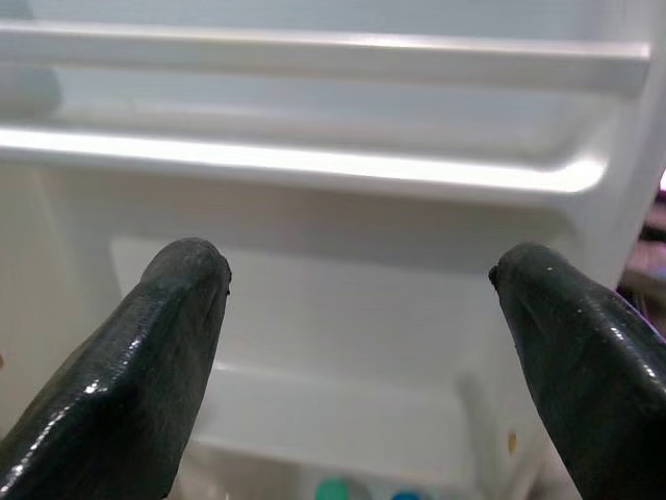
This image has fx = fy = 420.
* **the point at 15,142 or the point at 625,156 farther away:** point at 15,142
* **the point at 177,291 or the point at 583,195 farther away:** point at 583,195
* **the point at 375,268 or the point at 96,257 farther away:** point at 96,257
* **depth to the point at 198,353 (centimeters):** 7.9
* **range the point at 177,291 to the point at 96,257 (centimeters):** 27.0
